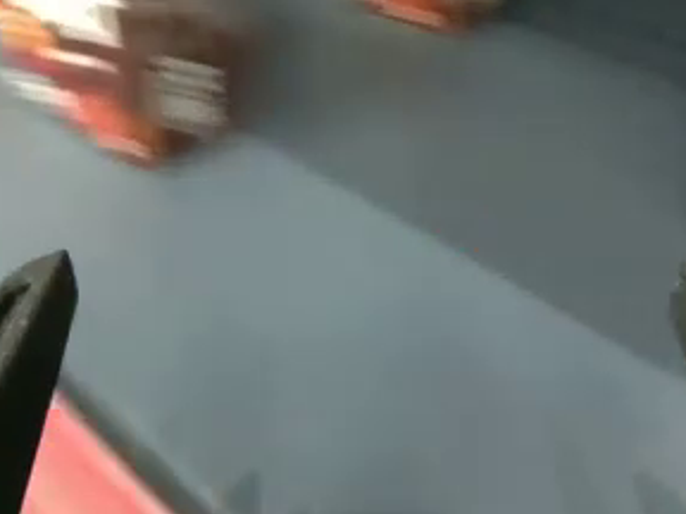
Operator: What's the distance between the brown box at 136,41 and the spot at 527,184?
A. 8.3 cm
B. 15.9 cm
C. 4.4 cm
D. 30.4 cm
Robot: B. 15.9 cm
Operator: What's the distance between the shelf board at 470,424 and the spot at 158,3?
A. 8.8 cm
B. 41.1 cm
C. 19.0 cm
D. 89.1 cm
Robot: C. 19.0 cm
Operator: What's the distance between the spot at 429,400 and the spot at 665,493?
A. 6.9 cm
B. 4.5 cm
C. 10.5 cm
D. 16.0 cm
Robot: A. 6.9 cm
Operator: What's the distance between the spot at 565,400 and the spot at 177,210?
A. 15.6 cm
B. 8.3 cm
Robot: A. 15.6 cm
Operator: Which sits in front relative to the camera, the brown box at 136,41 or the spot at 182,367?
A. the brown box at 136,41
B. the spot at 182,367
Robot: B. the spot at 182,367
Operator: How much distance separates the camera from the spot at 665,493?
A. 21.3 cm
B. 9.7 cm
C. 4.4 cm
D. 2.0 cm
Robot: A. 21.3 cm
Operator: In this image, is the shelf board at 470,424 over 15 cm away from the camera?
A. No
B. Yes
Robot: B. Yes
